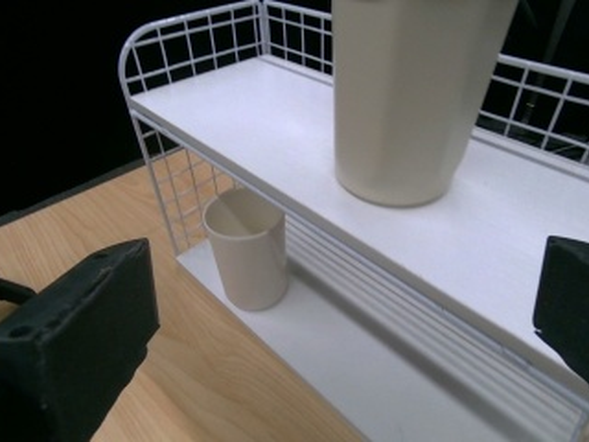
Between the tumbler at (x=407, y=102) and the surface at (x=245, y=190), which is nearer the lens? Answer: The tumbler at (x=407, y=102).
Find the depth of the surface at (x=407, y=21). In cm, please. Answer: 15.6 cm.
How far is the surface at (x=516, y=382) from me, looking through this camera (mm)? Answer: 329 mm.
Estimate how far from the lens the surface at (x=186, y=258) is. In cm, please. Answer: 45.7 cm.
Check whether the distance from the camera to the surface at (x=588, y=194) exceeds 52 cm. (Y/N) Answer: N.
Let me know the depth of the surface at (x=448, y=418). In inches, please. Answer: 12.2 in.
